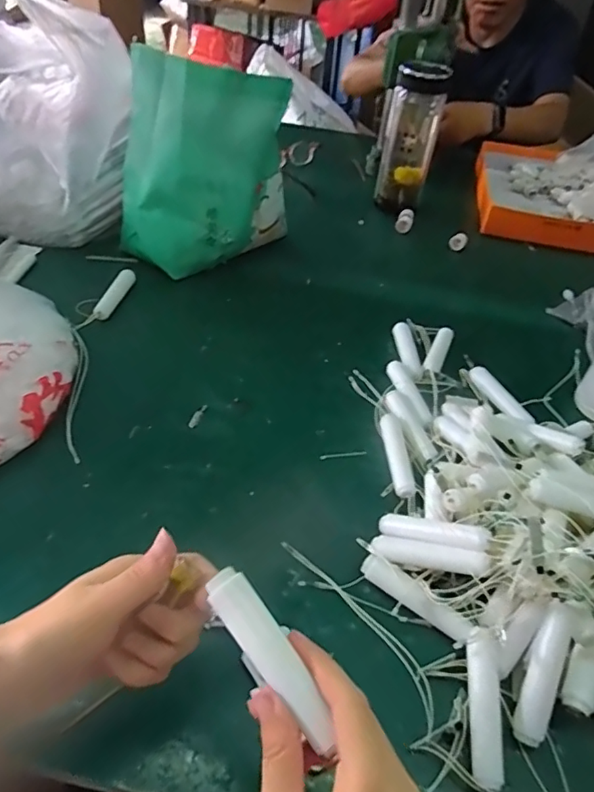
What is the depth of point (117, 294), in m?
0.653
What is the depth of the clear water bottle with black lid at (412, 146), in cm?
83.3
